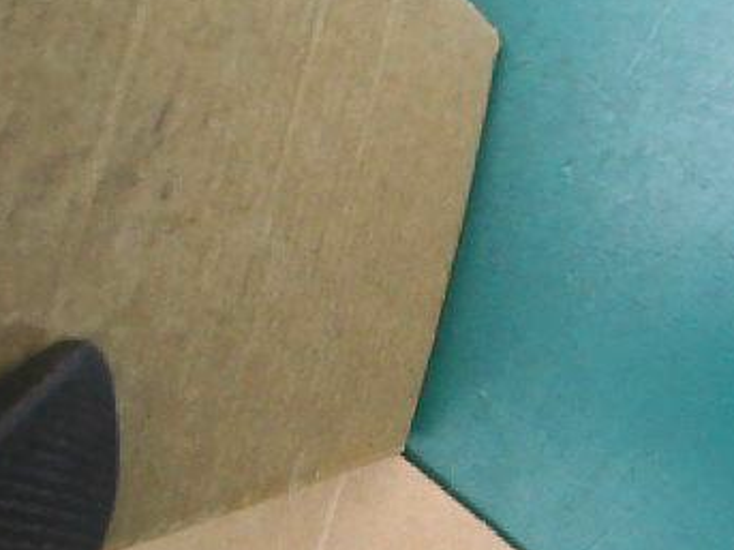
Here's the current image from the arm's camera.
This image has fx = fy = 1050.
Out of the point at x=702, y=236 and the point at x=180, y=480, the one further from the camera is the point at x=702, y=236.
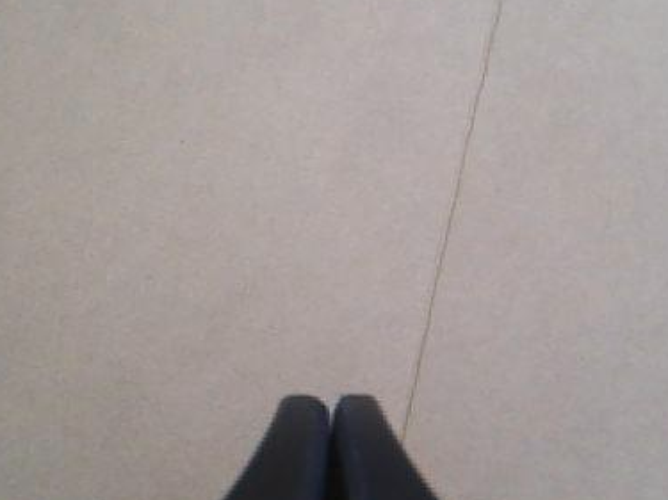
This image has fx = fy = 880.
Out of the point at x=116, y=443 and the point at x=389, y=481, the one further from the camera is the point at x=116, y=443.
